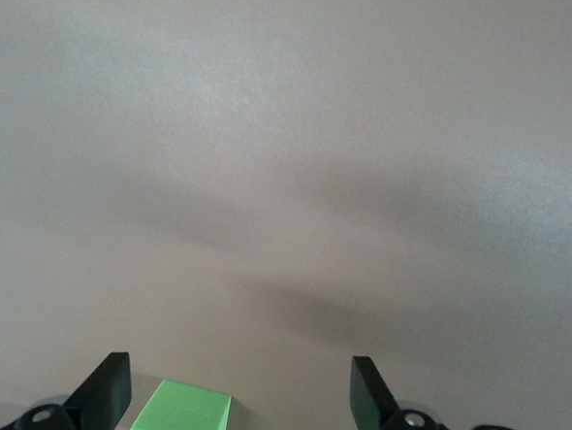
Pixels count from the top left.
**How far would my fingertips travel in a straight line to get to the green block @ x=180, y=426?**
It measures 5.8in.

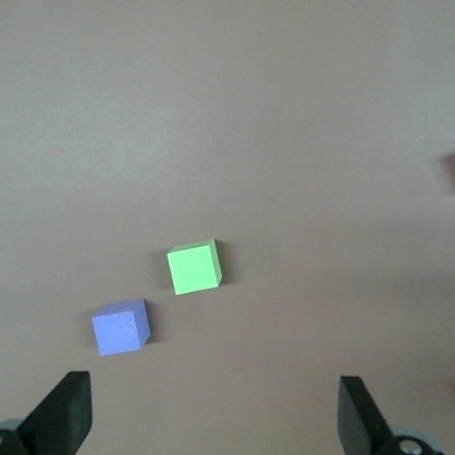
**How far would my fingertips travel in a straight line to get to the green block @ x=193, y=262?**
It measures 16.7in.

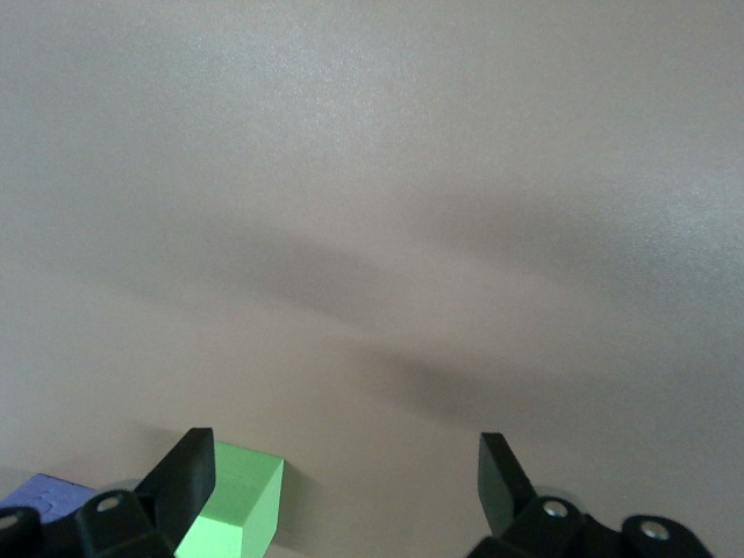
**How far would my fingertips travel in a straight line to get to the green block @ x=236, y=523?**
It measures 4.7in.

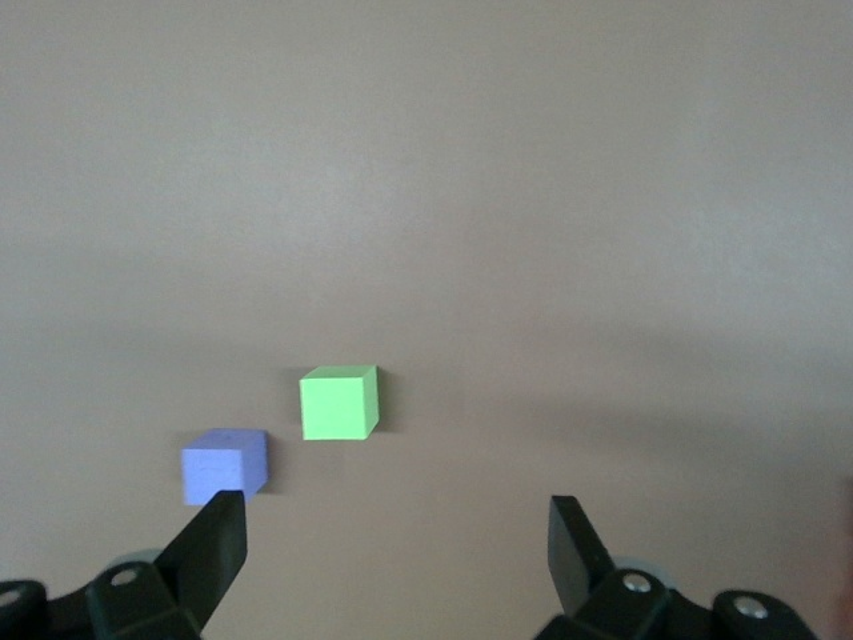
**How far would my fingertips travel in a straight line to get to the purple block @ x=227, y=459?**
It measures 15.9in.

